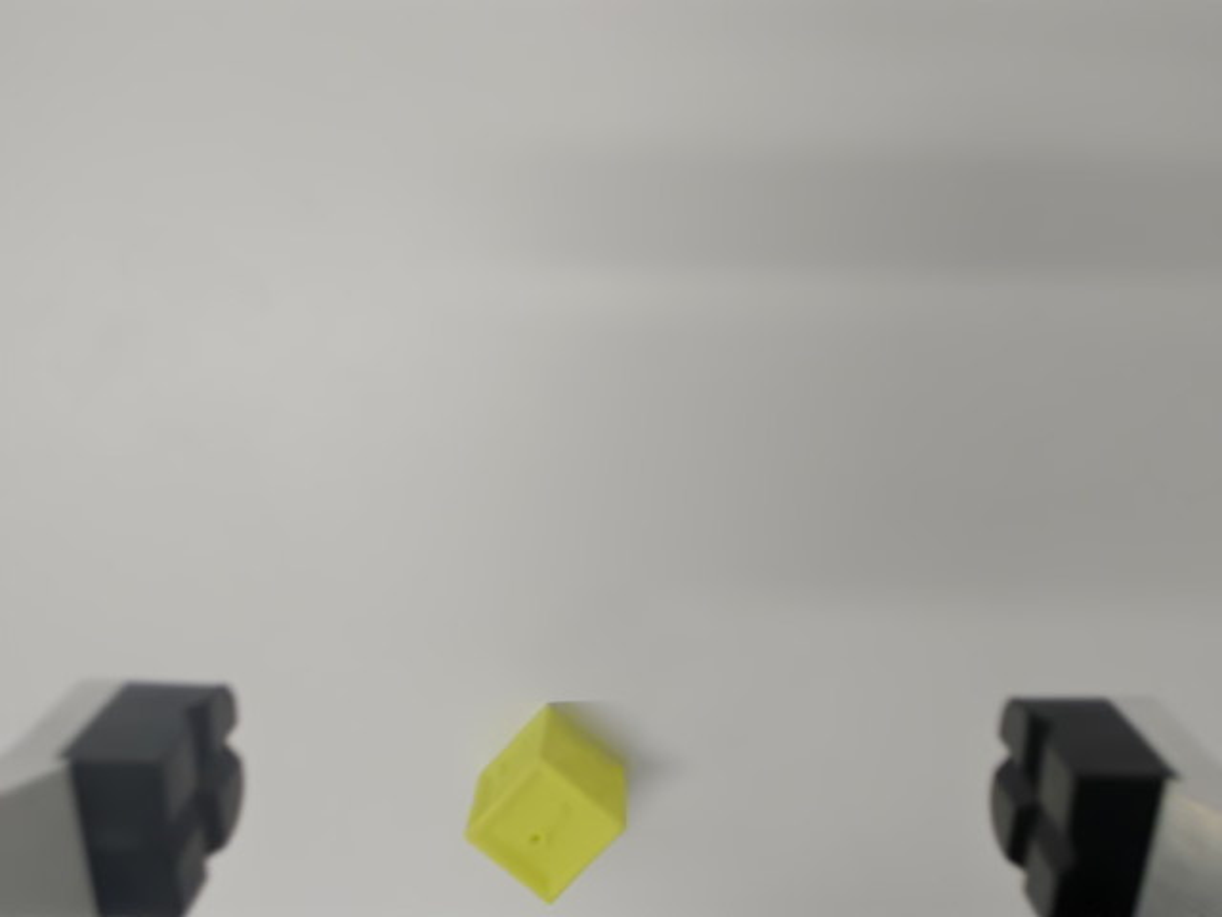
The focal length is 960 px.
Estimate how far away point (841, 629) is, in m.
0.492
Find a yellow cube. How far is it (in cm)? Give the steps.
Position in the image: (548, 801)
Edge pixels: (497, 862), (610, 737)
Span in pixels = √((610 − 497)² + (862 − 737)²) = 169 px
Actual span ≈ 8.4 cm
Distance from the camera = focal length × actual span ÷ span in pixels = 960 × 8.4 ÷ 169 = 47.7 cm
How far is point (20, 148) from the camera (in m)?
0.431
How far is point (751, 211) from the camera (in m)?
0.444
